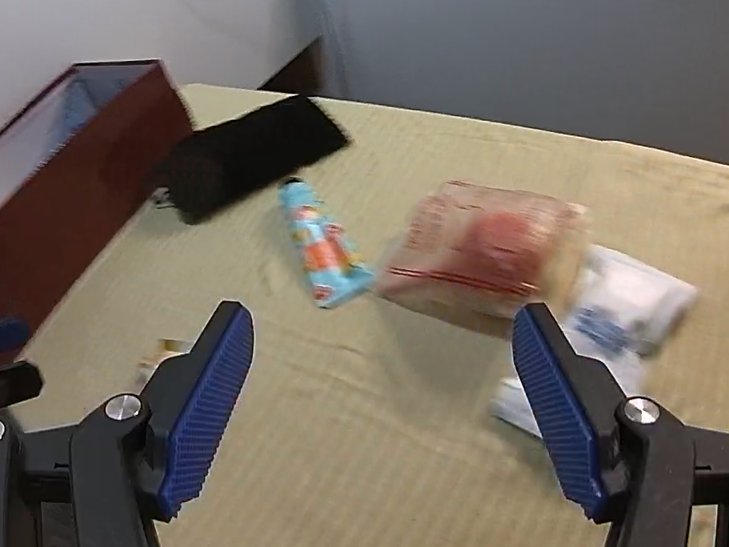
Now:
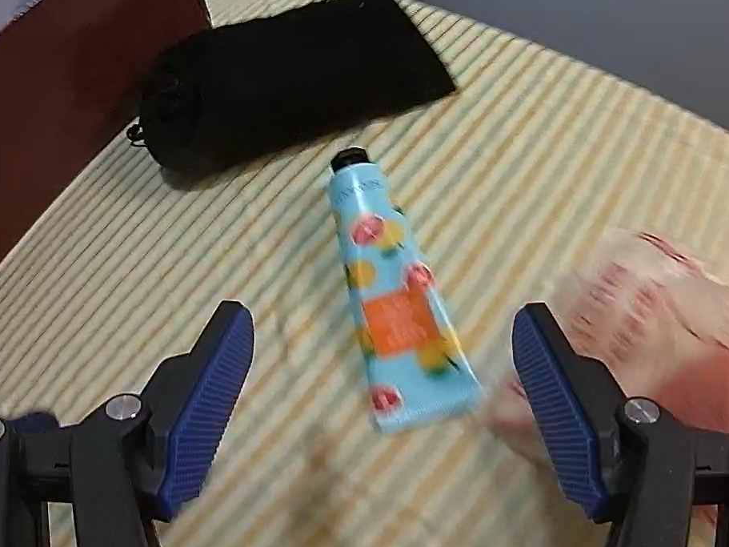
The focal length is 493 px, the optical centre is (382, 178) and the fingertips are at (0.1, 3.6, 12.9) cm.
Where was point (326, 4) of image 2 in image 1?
[270, 107]
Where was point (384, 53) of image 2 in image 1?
[306, 129]
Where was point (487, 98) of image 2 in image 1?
[370, 144]
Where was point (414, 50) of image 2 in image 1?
[322, 124]
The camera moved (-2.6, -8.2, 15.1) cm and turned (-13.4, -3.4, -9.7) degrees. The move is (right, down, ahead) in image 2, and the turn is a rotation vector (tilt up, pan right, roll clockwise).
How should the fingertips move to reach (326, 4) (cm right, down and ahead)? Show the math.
In image 1: (270, 107)
Lens distortion: too large to triangulate
Depth ≈ 27.9 cm
Right of the camera ≈ -3.3 cm
Down from the camera ≈ -10.3 cm
Offset = (right, down, depth) - fingertips = (-3.3, -10.3, 27.9) - (0.1, 3.6, 12.9) = (-3.4, -13.9, 15.0) cm
Is that point where the fingertips would close? no
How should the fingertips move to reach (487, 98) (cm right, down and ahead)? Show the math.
In image 1: (370, 144)
Lens distortion: small
Without the rotation = (370, 144) rotated by (13.4, 3.4, 9.7) degrees = (416, 25)
Disparity in y = 25 - 98 = -73 px
Pixels from centre = 25 - 178 = -153 px
Depth = (focal length * move down - pixels from centre * move ahead) / disparity = (493 * (-8.2) - (-153) * 15.1) / (-73) = (-4042.6 - (-2310.3)) / (-73) = -1732.3 / (-73) = 23.7 cm
Right of the camera ≈ 5.2 cm
Down from the camera ≈ -4.0 cm
Offset = (right, down, depth) - fingertips = (5.2, -4.0, 23.7) - (0.1, 3.6, 12.9) = (5.1, -7.6, 10.8) cm
Is that point where the fingertips would close? no
